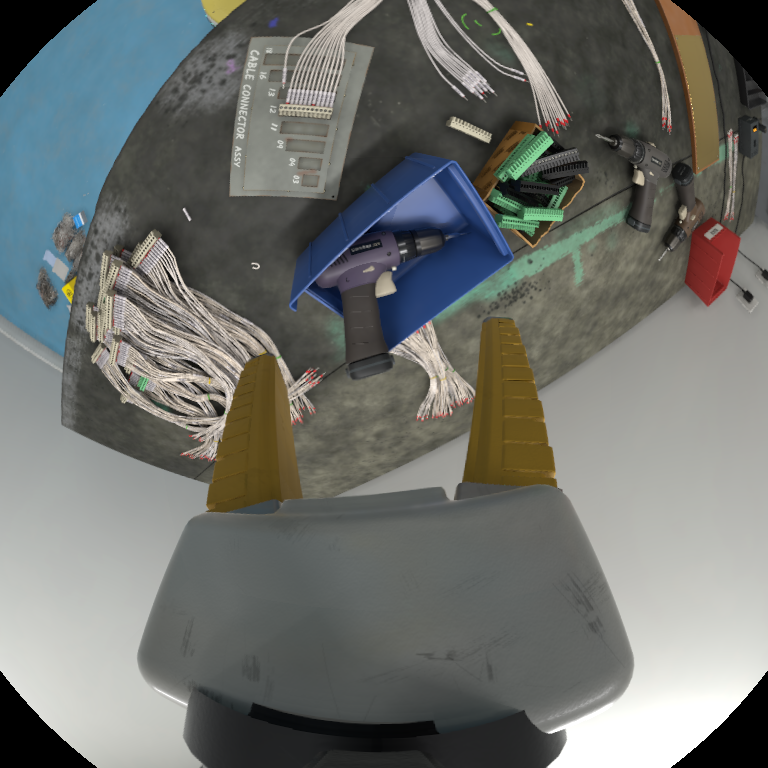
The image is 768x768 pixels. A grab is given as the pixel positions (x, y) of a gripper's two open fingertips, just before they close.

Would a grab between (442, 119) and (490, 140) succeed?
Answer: No

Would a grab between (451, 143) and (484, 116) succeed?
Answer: Yes

